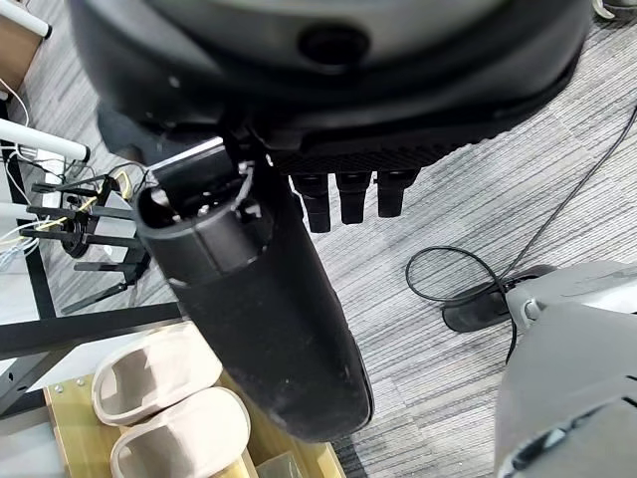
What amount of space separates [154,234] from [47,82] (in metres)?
1.487

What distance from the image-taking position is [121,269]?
2.755ft

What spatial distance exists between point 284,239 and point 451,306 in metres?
0.549

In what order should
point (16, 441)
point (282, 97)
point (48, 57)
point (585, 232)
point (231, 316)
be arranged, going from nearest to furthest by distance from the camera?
point (282, 97), point (231, 316), point (16, 441), point (585, 232), point (48, 57)

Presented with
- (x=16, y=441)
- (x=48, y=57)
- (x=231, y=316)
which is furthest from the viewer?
(x=48, y=57)

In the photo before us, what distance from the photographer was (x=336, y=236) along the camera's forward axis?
66.4cm

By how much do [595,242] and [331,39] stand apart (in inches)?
23.74

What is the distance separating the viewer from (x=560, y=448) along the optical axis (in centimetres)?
9.0

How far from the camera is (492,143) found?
528 mm

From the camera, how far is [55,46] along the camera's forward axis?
1048 mm

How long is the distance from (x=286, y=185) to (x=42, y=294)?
1256 mm

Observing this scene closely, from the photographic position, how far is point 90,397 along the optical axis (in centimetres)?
44.4

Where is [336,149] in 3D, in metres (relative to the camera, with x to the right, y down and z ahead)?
(0.004, -0.022, 0.066)

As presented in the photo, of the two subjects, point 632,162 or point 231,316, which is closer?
point 231,316

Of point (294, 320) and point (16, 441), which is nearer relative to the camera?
point (294, 320)

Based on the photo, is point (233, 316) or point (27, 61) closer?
point (233, 316)

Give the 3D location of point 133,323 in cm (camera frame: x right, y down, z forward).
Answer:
(-21.0, 8.5, 34.6)

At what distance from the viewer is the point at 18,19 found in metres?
1.006

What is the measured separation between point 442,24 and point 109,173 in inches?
43.12

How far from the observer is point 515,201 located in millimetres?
512

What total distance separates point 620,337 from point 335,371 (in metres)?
0.124

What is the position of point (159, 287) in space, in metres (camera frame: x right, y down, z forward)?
(-0.437, 0.106, 0.835)

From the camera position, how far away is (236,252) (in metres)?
0.065
